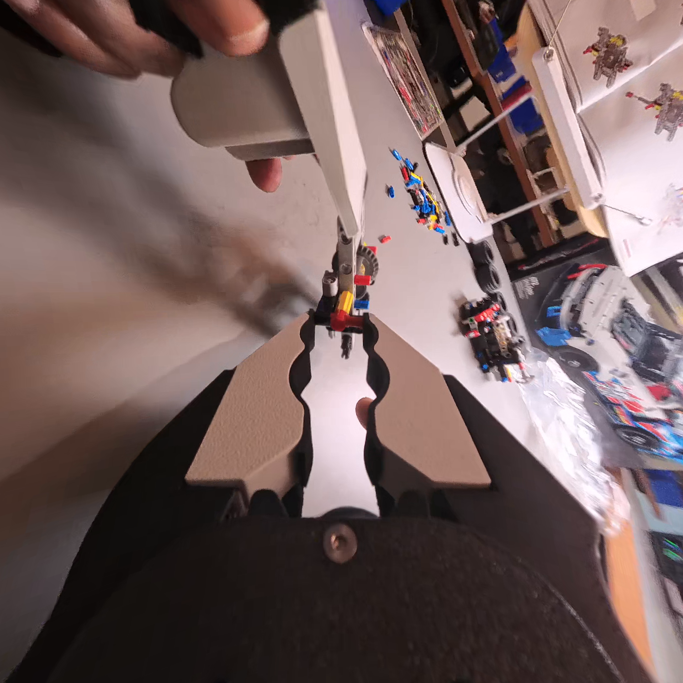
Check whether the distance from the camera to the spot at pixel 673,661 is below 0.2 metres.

No.

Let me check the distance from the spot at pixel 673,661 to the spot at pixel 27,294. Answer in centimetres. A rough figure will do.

Estimated: 82 centimetres.

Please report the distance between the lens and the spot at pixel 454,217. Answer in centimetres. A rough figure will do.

Approximately 46 centimetres.

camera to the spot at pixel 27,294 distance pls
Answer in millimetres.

Roughly 106 millimetres from the viewpoint.

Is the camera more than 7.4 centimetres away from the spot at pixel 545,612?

No.

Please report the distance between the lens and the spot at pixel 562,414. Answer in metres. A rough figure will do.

It's 0.45 metres away.

